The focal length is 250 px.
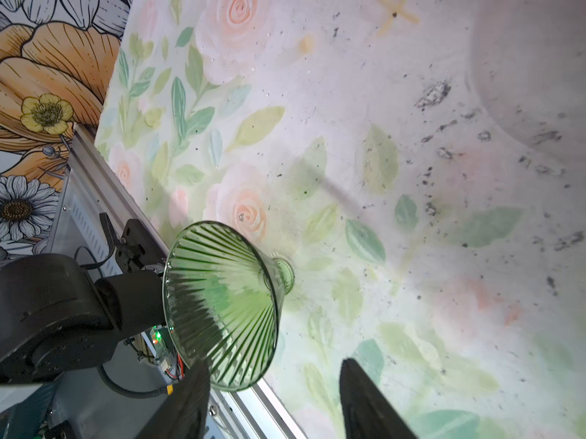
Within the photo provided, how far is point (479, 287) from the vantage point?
153 mm

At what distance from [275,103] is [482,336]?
8.32 inches

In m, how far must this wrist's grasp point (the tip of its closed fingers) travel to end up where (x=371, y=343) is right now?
0.113

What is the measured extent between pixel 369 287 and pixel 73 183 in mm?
480

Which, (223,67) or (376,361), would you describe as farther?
(223,67)

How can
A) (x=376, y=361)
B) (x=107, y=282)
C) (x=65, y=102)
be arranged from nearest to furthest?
(x=376, y=361)
(x=107, y=282)
(x=65, y=102)

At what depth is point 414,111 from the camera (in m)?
0.168

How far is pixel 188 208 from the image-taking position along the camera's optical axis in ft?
0.869

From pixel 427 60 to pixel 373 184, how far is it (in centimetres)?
7.5

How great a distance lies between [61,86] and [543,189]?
1.771 ft

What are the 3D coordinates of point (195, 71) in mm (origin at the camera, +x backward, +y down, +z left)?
(-257, -144, 102)

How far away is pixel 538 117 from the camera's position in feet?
0.467

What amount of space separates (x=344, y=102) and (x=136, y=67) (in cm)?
27.9

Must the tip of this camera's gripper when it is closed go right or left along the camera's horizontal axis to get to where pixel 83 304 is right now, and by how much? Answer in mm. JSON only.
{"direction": "left", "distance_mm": 147}

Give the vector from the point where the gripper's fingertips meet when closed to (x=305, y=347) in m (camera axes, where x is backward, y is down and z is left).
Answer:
(-0.112, 0.046, -0.018)

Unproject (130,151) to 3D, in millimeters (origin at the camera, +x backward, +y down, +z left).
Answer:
(-314, -84, 215)

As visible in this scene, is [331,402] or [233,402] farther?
[233,402]

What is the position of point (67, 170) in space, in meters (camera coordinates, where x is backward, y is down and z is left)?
(-0.403, -0.080, 0.392)

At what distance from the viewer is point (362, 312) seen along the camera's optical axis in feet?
0.599

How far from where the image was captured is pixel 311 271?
0.200m

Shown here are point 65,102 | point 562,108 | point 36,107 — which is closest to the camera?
point 562,108

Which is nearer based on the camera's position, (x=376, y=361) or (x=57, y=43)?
(x=376, y=361)

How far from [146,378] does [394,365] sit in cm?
31.6

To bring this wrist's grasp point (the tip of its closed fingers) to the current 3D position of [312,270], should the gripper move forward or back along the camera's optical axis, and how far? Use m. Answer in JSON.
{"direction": "forward", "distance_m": 0.108}

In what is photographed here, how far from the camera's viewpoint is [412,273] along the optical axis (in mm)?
168

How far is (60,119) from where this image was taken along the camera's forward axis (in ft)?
1.193

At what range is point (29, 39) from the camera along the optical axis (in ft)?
0.981
